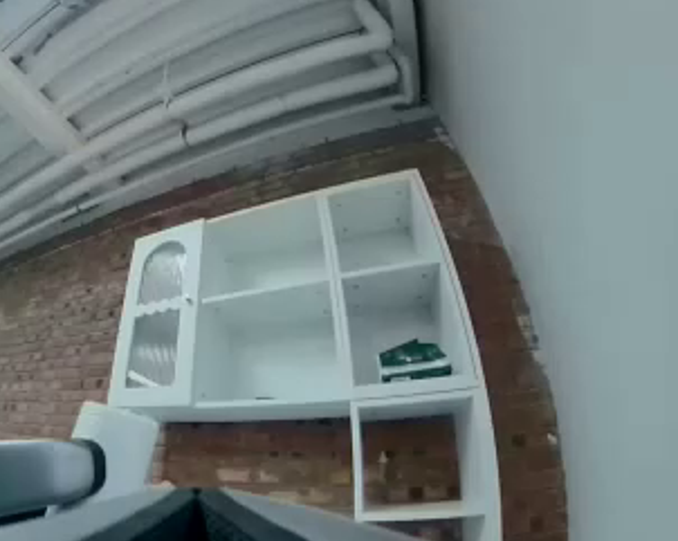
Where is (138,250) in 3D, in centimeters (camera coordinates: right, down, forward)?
(-75.1, -9.6, 114.2)

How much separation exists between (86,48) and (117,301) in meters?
1.445

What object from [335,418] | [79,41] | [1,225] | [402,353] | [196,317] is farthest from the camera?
[1,225]

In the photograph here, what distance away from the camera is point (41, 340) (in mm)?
1389

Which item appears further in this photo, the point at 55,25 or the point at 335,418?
the point at 55,25

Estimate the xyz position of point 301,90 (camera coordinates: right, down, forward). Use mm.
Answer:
(-123, -815, 1504)

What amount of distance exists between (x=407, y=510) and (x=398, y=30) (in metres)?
1.827

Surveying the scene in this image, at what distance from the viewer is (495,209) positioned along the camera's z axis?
4.558 feet

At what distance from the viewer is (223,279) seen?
121.8cm

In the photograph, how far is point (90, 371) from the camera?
49.33 inches

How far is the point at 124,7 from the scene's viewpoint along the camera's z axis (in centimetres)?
127.8

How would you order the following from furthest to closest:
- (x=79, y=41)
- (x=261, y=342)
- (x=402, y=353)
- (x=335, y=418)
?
(x=79, y=41), (x=261, y=342), (x=335, y=418), (x=402, y=353)

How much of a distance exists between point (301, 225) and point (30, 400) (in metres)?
1.669

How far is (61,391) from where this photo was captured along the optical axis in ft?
3.948

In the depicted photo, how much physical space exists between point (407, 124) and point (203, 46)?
44.57 inches

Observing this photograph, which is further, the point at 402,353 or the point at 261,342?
the point at 261,342

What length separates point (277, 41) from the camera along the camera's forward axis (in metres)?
1.671

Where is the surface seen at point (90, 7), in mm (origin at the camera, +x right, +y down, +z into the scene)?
(-1089, -1421, 1209)

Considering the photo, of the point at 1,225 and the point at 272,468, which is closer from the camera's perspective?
the point at 272,468

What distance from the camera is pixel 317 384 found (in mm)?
1083

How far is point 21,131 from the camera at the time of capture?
1.532 metres

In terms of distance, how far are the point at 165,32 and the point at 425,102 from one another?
4.625ft

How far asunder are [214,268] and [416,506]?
0.973m
